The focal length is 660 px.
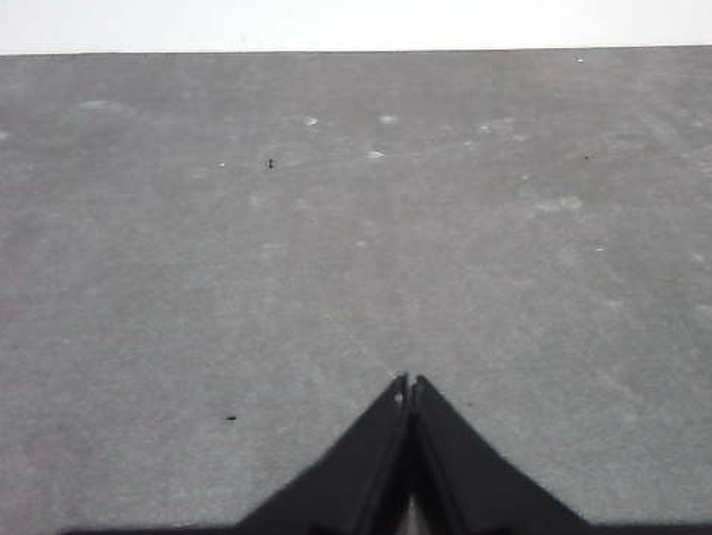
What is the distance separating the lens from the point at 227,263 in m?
0.376

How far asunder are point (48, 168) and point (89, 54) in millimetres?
270

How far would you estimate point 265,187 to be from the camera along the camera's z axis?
0.453 m

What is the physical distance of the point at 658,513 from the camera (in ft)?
0.766

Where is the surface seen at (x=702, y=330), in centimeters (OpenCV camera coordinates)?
(17.2, 3.1, 31.7)

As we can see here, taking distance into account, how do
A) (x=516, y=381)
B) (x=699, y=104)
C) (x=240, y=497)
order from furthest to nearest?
(x=699, y=104) > (x=516, y=381) > (x=240, y=497)

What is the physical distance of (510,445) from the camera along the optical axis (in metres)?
0.262

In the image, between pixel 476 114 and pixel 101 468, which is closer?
pixel 101 468

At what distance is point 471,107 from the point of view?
577 mm

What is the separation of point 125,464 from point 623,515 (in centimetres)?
18.7

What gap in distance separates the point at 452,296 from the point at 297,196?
0.145 metres

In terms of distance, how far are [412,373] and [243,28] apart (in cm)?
51.3

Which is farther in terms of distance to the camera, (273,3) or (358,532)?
(273,3)

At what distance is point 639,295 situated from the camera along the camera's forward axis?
1.124ft

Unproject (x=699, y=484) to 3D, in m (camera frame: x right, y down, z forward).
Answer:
(0.130, 0.082, 0.243)

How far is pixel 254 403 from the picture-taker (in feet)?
0.939

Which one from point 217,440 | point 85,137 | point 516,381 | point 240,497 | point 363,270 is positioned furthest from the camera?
point 85,137

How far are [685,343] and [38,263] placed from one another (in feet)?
1.118

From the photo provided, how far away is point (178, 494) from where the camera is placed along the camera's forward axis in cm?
24.9

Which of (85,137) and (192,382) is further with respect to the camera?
(85,137)

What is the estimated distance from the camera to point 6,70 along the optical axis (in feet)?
2.164

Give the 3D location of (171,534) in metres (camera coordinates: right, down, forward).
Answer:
(-0.016, 0.023, 0.058)

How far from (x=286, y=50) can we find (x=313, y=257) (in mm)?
400
